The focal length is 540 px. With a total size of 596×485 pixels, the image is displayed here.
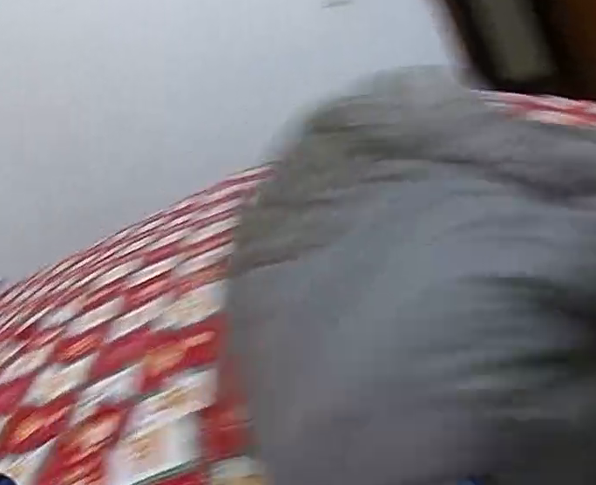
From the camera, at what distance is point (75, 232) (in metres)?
2.36

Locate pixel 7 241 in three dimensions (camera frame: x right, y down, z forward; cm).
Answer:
(-140.1, -4.4, 232.7)

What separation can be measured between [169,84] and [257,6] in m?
0.52

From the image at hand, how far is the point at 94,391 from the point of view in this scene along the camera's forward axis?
0.52 metres

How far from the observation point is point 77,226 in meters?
2.36

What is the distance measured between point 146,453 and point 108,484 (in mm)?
39

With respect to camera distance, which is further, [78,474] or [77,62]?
[77,62]

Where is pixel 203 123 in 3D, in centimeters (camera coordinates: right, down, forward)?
(-40.7, -53.6, 231.3)

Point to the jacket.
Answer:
[492,327]

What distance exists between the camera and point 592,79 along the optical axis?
8.302 ft

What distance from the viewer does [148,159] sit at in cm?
232.4

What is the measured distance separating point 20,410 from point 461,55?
7.886 ft

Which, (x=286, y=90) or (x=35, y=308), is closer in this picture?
(x=35, y=308)

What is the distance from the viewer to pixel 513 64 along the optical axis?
13.102 feet

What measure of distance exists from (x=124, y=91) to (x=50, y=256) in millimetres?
862

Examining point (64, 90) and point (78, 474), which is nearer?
point (78, 474)

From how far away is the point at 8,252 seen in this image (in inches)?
92.27

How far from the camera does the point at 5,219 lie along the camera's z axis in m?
2.30
